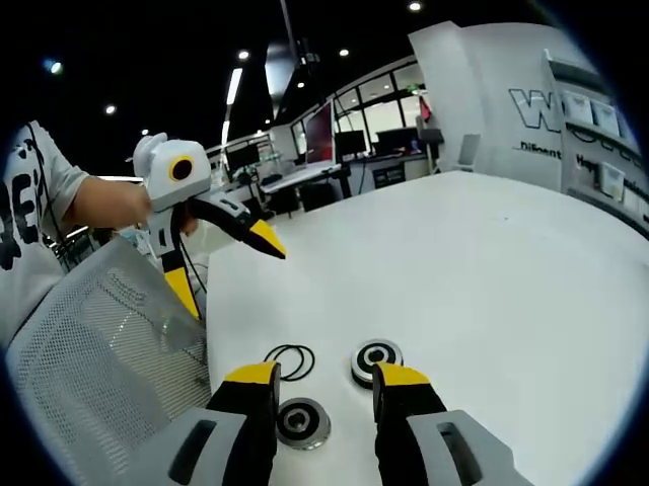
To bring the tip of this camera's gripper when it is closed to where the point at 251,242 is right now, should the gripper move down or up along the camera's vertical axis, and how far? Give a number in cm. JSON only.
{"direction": "up", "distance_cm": 7.7}

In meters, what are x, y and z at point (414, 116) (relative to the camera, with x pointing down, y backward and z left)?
(-2.220, -2.668, -1.381)

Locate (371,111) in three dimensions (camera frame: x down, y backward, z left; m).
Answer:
(-2.764, -3.348, -0.849)

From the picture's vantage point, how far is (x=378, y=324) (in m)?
0.210

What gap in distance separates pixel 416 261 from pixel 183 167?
32.0 cm

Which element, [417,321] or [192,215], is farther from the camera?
[192,215]

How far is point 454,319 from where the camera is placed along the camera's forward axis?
0.610 ft

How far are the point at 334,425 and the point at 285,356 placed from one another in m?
0.090

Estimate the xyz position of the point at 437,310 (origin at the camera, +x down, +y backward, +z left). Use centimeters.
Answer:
(5.8, -20.4, -11.9)

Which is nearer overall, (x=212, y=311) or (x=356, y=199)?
(x=212, y=311)

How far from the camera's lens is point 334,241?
41.8 cm

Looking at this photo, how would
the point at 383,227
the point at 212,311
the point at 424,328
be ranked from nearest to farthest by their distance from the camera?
the point at 424,328
the point at 212,311
the point at 383,227

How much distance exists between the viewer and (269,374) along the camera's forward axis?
0.306ft

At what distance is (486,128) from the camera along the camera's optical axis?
1338mm

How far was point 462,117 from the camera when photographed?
150.0cm

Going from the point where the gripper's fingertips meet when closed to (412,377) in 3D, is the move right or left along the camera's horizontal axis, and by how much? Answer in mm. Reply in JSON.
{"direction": "right", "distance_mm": 33}

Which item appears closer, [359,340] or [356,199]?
[359,340]

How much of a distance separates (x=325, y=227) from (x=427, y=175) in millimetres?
2234

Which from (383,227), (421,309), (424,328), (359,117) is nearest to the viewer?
(424,328)

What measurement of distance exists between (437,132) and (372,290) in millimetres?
2396

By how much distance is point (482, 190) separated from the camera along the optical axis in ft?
1.822

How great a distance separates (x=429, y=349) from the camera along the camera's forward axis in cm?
16.5

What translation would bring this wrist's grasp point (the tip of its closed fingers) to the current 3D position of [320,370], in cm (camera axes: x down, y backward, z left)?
(4.1, -4.9, 1.0)

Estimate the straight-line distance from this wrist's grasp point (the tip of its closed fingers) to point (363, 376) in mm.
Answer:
41

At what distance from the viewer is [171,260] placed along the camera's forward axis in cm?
15.7

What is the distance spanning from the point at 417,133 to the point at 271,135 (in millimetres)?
3582

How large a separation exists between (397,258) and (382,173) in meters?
1.959
